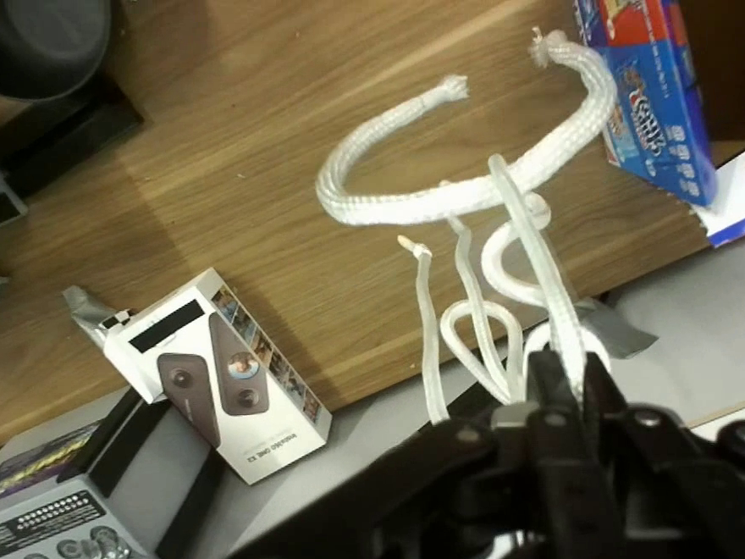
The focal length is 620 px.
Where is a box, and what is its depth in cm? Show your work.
Location: (192, 352)
Edges: (154, 304), (283, 466)
Apparent span = √((283 - 154)² + (466 - 304)²) = 207 px
Real span ≈ 23.5 cm
Distance = focal length × real span / apparent span = 620 × 23.5 / 207 = 70.4 cm
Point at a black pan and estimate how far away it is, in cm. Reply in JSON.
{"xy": [23, 47], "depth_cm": 58.0}
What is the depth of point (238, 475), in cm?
76.5
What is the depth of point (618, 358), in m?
0.650
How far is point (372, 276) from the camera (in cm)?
70.6
